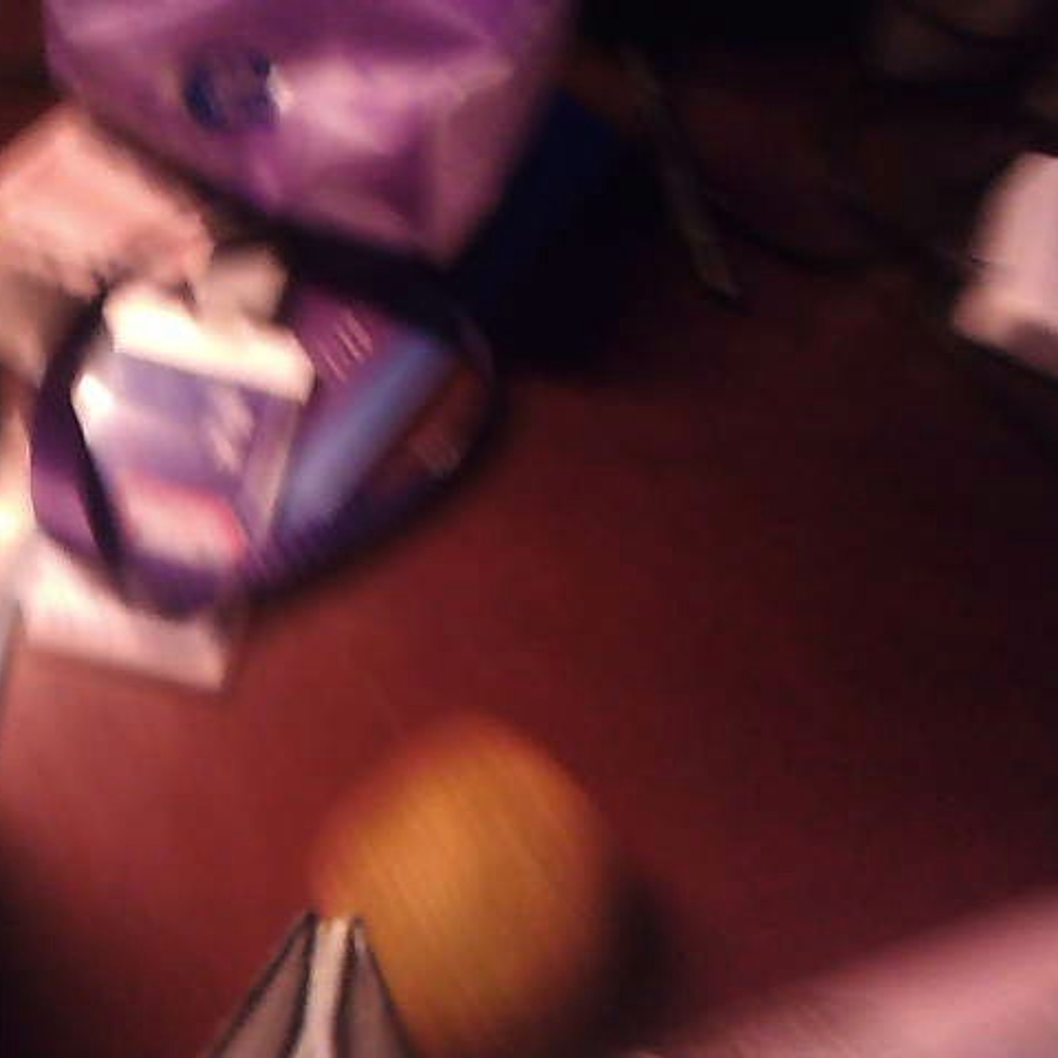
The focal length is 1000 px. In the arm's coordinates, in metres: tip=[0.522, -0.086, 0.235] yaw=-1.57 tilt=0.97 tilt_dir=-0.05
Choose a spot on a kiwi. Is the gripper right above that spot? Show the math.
Kiwi: at (463, 880)
Going straight down, the gripper lands at: (329, 995)
Gap right in the image ≈ 0.029 m
Gap up in the image ≈ 0.022 m
Image right, in the arm's axes = (cos(yaw), sin(yaw)) = (cos(-1.57), sin(-1.57)) = (0.001, -1.000)
Image up, in the arm's axes = (-sin(yaw), cos(yaw)) = (1.000, 0.001)
Move = gap right × image right + gap up × image up = 0.029 × (0.001, -1.000) + 0.022 × (1.000, 0.001) = (0.022, -0.029) m
Target = tip + move = (0.522, -0.086) + (0.022, -0.029) = (0.544, -0.115) m
Length of the move = √(0.022² + (-0.029)²) = 0.036 m
Lined up (within 0.02 m)? 0.036 ≥ 0.02, so no
